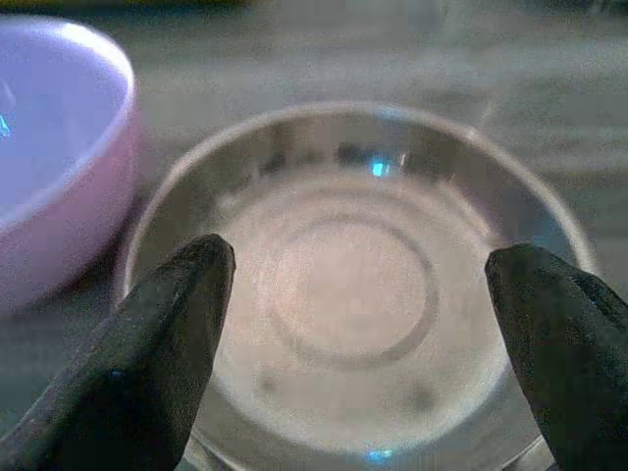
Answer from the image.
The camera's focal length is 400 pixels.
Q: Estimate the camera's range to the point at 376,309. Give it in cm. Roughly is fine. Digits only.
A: 15
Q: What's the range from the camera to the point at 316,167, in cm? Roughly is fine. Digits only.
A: 18
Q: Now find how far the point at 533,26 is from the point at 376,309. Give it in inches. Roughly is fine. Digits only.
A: 11
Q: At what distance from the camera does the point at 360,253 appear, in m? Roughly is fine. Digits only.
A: 0.17
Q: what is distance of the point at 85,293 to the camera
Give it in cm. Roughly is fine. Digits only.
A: 16
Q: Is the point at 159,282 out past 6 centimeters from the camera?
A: yes
